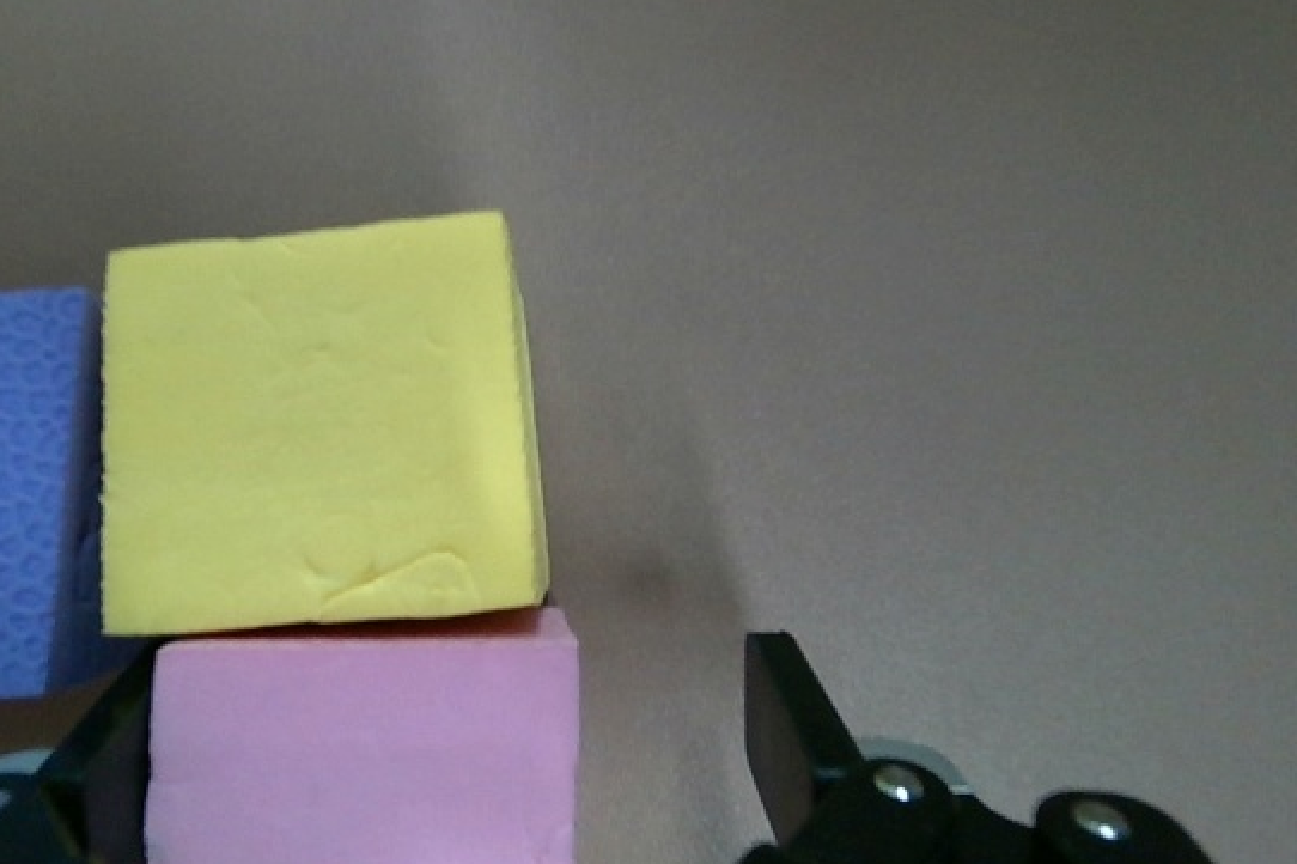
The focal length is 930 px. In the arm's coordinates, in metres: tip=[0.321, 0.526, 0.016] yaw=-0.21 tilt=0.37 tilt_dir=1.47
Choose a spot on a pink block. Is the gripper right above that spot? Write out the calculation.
Pink block: pixel (362, 755)
Spot straight below the gripper: (475, 663)
Error right in the image: about -0.012 m
Error up in the image: about -0.008 m
Image right, in the arm's axes = (cos(yaw), sin(yaw)) = (cos(-0.21), sin(-0.21)) = (0.978, -0.208)
Image up, in the arm's axes = (-sin(yaw), cos(yaw)) = (0.208, 0.978)
Move = error right * image right + error up * image up = -0.012 * (0.978, -0.208) + (-0.008) * (0.208, 0.978) = (-0.013, -0.005) m
Target = tip + move = (0.321, 0.526) + (-0.013, -0.005) = (0.308, 0.521) m
Length of the move = sqrt((-0.013)^2 + (-0.005)^2) = 0.014 m
Lined up (within 0.02 m)? 0.014 < 0.02, so yes
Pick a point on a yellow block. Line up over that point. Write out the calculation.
Yellow block: pixel (319, 417)
Spot straight below the gripper: (475, 663)
Error right in the image: about -0.020 m
Error up in the image: about 0.039 m
Image right, in the arm's axes = (cos(yaw), sin(yaw)) = (cos(-0.21), sin(-0.21)) = (0.978, -0.208)
Image up, in the arm's axes = (-sin(yaw), cos(yaw)) = (0.208, 0.978)
Move = error right * image right + error up * image up = -0.020 * (0.978, -0.208) + 0.039 * (0.208, 0.978) = (-0.011, 0.042) m
Target = tip + move = (0.321, 0.526) + (-0.011, 0.042) = (0.310, 0.568) m
Length of the move = sqrt((-0.011)^2 + 0.042^2) = 0.043 m
Already lined up (within 0.02 m)? 0.043 >= 0.02, so no
